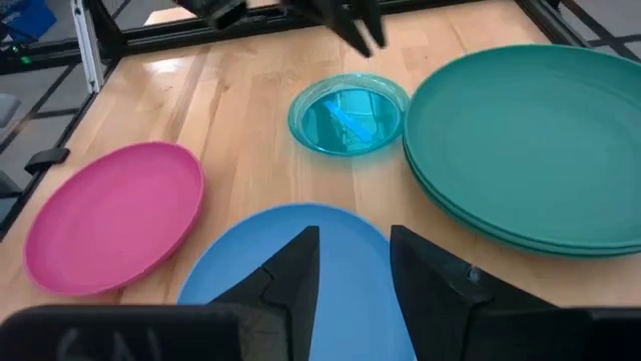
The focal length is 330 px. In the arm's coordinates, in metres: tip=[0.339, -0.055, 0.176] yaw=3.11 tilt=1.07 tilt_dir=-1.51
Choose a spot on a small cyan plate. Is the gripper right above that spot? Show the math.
Small cyan plate: at (349, 114)
Going straight down, the gripper lands at: (373, 358)
Gap right in the picture ≈ -0.006 m
Gap up in the picture ≈ 0.283 m
Picture right, in the arm's axes = (cos(yaw), sin(yaw)) = (cos(3.11), sin(3.11)) = (-1.000, 0.032)
Picture up, in the arm's axes = (-sin(yaw), cos(yaw)) = (-0.032, -1.000)
Move = gap right × picture right + gap up × picture up = -0.006 × (-1.000, 0.032) + 0.283 × (-0.032, -1.000) = (-0.003, -0.283) m
Target = tip + move = (0.339, -0.055) + (-0.003, -0.283) = (0.336, -0.338) m
Distance to move = √((-0.003)² + (-0.283)²) = 0.283 m
Lined up (within 0.02 m)? 0.283 ≥ 0.02, so no
